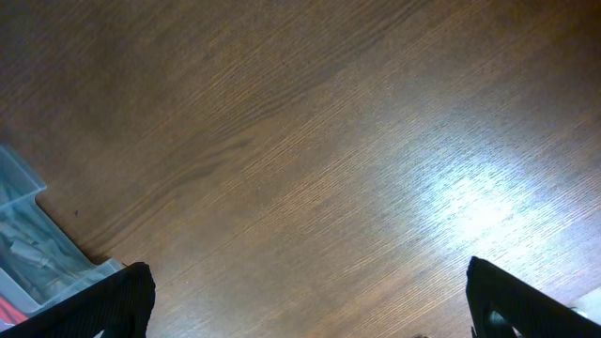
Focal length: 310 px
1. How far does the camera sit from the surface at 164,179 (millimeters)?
333 millimeters
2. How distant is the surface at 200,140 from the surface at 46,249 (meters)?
0.209 meters
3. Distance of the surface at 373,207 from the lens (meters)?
0.336 meters
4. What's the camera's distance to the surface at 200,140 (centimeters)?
32.2 centimeters
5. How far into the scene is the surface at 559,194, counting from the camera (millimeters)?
330 millimeters
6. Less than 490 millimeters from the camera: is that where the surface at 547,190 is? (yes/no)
yes
